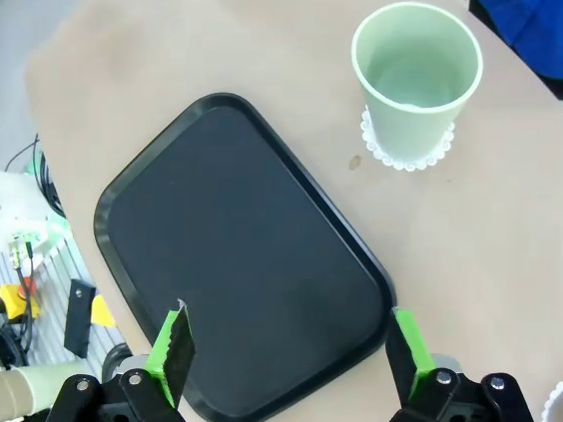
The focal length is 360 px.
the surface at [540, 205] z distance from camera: 30 cm.
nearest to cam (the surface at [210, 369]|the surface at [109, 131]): The surface at [210, 369].
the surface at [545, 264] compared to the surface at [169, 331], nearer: The surface at [169, 331].
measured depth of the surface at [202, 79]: 43 cm.
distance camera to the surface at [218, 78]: 43 cm.
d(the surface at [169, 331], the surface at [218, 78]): 37 cm.
